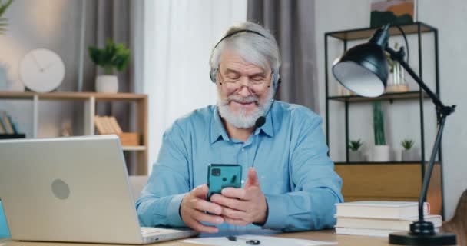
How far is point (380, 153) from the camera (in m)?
3.963
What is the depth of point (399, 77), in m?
3.939
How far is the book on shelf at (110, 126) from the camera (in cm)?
468.0
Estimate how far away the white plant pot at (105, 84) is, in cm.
470.3
